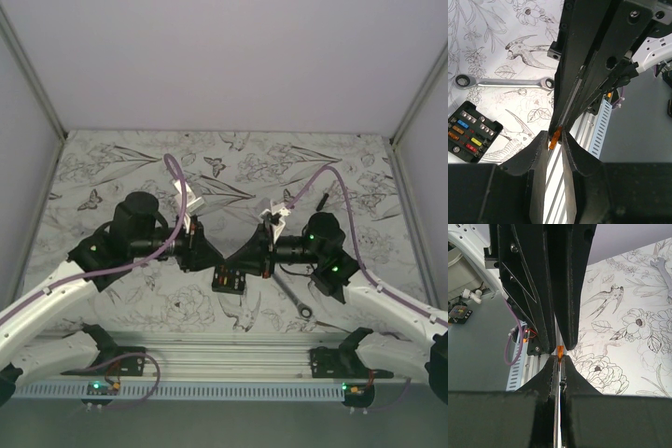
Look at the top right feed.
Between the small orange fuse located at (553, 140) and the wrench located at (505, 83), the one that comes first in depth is the small orange fuse.
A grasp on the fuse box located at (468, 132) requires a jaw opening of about 3.4 inches.
